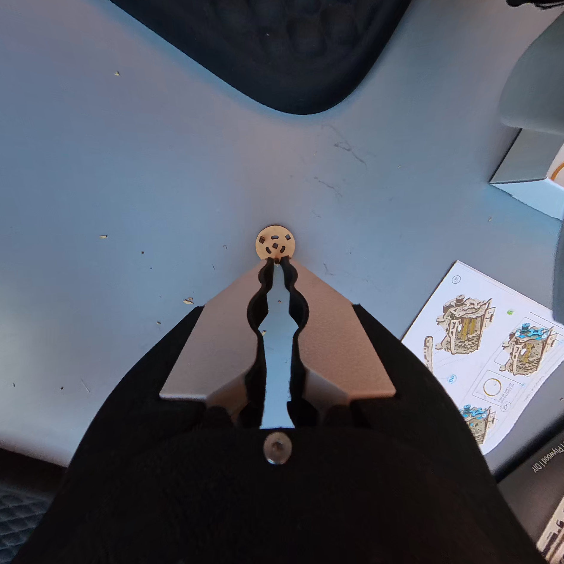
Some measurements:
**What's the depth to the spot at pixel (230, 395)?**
about 66 millimeters

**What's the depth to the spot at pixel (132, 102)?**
about 130 millimeters

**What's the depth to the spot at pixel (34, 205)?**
about 143 millimeters

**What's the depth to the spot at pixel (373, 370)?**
about 71 millimeters

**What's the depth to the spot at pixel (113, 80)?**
about 127 millimeters

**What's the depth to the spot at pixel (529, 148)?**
about 135 millimeters

